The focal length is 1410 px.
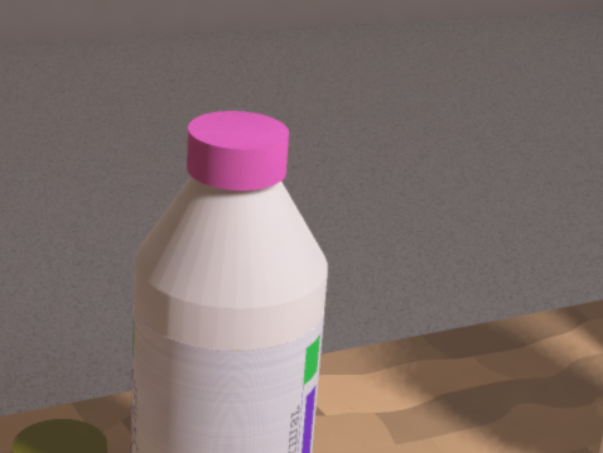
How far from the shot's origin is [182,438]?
43.6 centimetres

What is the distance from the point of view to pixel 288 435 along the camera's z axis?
443 millimetres

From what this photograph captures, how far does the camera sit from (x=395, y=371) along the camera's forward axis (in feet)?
1.904

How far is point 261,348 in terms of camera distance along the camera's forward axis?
16.59 inches

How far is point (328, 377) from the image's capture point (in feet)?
1.878

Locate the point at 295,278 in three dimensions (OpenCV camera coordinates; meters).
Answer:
(-0.002, 0.015, 0.422)

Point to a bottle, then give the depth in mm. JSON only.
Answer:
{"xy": [226, 358], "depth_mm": 420}

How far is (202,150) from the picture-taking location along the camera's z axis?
1.351ft

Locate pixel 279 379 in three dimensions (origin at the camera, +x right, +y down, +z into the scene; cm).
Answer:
(-0.7, 4.7, 43.0)

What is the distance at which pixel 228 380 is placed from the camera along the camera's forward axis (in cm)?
42.4

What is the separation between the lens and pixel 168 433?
43.8 centimetres
